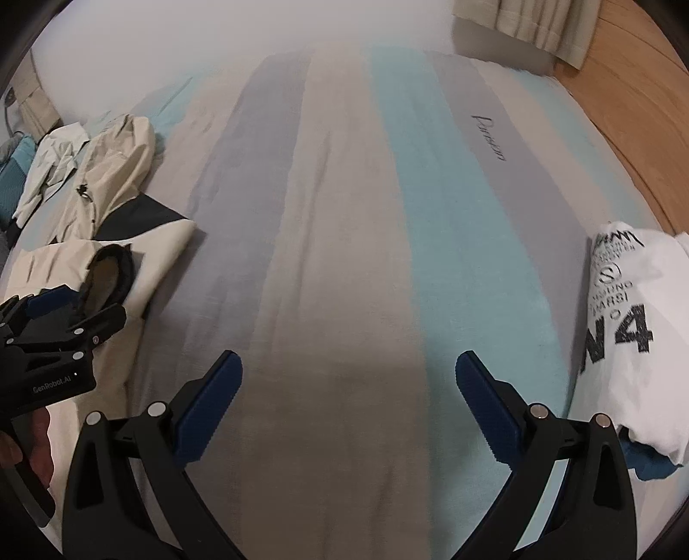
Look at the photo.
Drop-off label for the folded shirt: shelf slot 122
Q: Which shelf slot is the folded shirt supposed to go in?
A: The folded shirt should go in shelf slot 122.
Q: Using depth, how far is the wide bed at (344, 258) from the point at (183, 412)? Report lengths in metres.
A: 0.200
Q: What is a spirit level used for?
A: A spirit level is used to check whether a surface is perfectly horizontal or vertical.
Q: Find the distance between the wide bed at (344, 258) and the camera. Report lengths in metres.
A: 0.248
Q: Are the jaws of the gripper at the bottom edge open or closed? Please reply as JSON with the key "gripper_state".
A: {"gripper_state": "open"}
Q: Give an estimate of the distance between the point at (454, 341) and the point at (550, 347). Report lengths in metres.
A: 0.105
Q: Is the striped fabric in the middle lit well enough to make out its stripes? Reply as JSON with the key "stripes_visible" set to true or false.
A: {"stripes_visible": true}
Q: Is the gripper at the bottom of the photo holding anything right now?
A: No, there is nothing between its two blue-padded fingers.
